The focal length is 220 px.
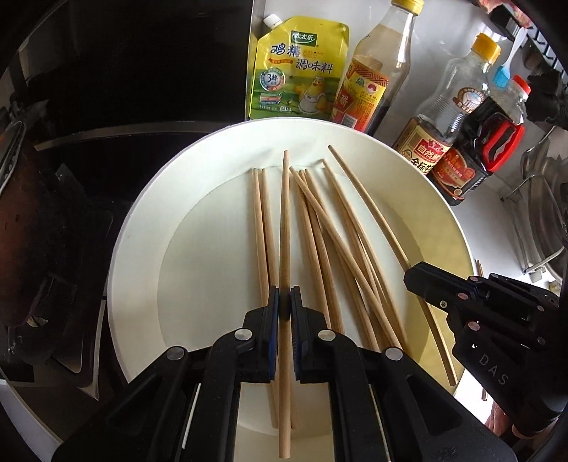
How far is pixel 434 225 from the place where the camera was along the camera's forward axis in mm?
186

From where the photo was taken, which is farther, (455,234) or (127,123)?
(127,123)

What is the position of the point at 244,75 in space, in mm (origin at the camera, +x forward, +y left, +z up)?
(205, 47, 192)

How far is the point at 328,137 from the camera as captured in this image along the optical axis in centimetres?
19.7

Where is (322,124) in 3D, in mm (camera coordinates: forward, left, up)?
(186, -36, 107)

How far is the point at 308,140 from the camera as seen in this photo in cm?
20.0

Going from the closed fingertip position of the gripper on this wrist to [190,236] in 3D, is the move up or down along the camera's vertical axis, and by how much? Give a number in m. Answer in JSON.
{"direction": "up", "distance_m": 0.035}

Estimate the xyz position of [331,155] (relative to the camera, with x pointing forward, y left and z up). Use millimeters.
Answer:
(214, -49, 86)

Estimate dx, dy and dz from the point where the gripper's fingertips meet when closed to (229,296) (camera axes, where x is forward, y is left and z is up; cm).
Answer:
(3.1, 4.2, -1.1)

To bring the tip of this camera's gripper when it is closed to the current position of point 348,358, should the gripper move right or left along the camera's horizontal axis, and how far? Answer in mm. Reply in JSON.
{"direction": "right", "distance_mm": 23}

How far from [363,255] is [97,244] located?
27.9cm

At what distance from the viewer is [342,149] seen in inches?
8.08

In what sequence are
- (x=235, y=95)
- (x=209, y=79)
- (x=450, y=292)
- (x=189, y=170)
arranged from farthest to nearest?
(x=235, y=95) > (x=209, y=79) > (x=189, y=170) > (x=450, y=292)

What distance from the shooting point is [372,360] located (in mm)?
69

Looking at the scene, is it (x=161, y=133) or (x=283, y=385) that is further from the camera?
(x=161, y=133)

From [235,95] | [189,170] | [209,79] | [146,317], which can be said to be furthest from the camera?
[235,95]

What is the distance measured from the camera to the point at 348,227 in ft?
0.660

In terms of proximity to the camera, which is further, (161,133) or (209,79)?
(161,133)

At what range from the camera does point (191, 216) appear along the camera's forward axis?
0.602 ft

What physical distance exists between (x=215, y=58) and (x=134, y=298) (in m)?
0.255

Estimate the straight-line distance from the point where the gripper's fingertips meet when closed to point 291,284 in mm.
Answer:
42

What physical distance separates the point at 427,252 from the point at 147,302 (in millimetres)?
267

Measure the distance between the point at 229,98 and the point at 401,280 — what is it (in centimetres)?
29.2

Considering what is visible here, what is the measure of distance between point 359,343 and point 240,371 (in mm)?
126

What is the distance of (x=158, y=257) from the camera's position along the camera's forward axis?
0.513 feet

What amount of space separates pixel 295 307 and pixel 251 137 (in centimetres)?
15.1

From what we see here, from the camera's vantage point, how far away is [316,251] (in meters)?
0.188
